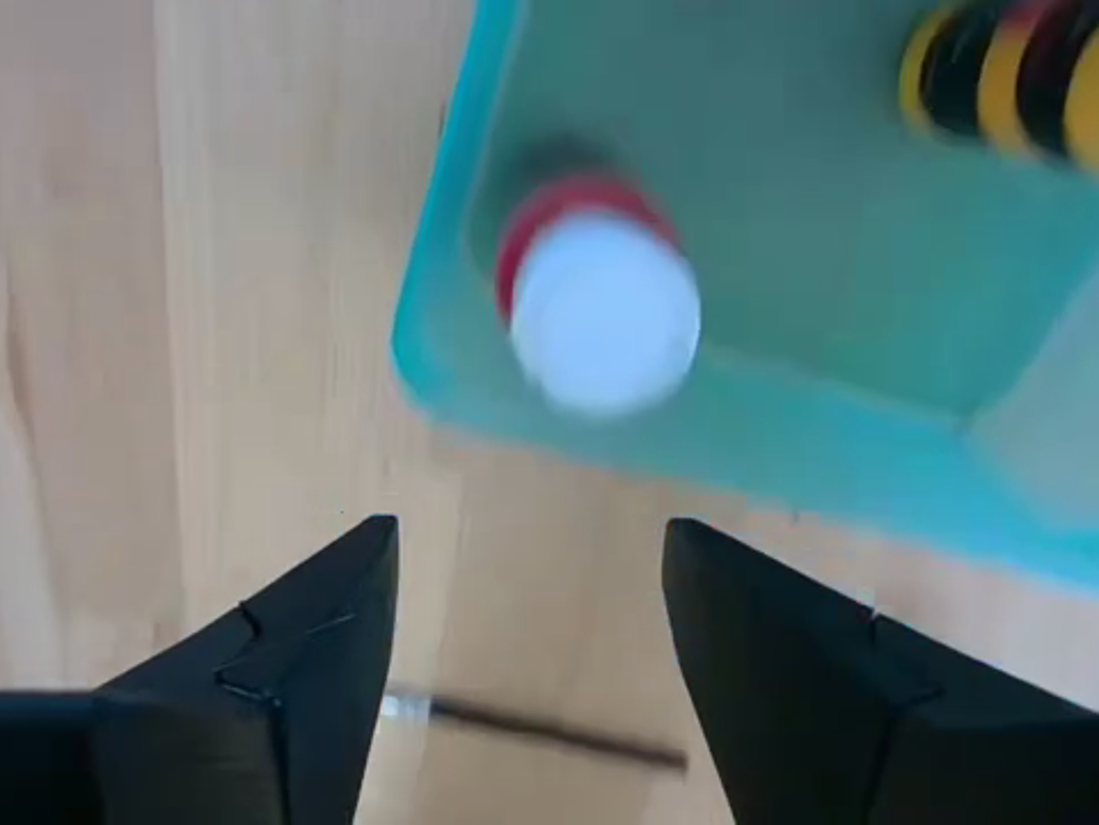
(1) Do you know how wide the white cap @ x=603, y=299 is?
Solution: 27 mm
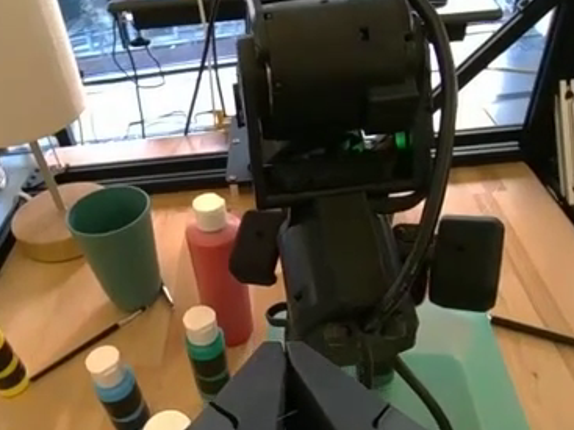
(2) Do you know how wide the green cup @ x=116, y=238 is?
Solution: 70 mm
